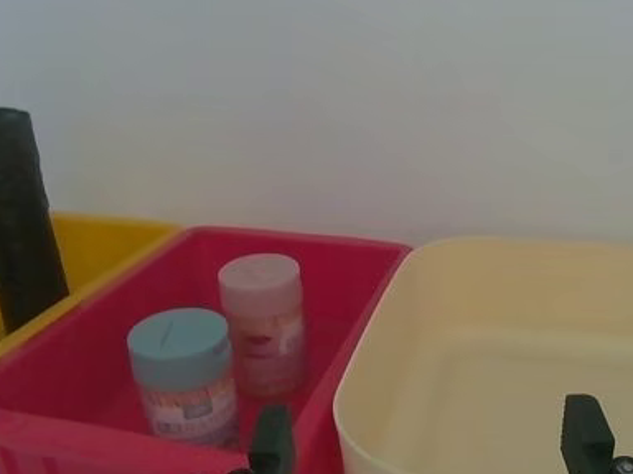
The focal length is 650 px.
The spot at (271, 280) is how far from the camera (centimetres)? 38.3 cm from the camera.
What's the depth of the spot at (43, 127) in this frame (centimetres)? I'd say 60.7 cm.
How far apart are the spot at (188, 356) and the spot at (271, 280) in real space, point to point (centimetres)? Approximately 8.3 cm.
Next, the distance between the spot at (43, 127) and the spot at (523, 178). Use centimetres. Best guess: 41.6 cm.
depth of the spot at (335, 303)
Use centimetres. Close to 47.4 cm.
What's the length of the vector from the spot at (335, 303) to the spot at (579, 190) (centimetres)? Approximately 20.1 cm.
